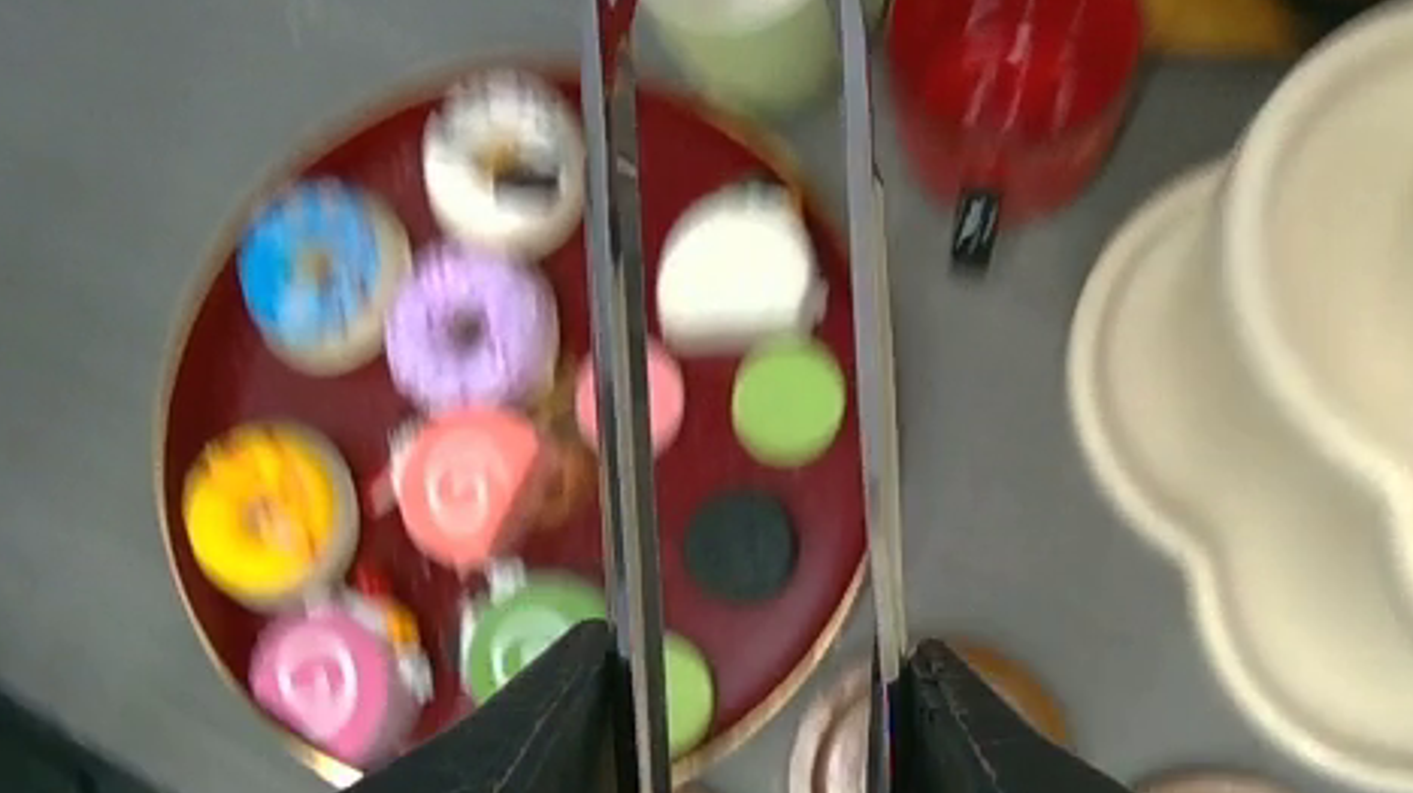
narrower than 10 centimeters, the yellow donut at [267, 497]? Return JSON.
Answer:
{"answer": true}
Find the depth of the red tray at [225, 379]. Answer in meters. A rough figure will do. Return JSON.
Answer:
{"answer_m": 0.50}
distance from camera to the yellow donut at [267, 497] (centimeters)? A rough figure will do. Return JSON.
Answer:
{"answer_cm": 47}
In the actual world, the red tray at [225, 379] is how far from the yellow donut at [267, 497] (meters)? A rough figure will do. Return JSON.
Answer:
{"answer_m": 0.07}
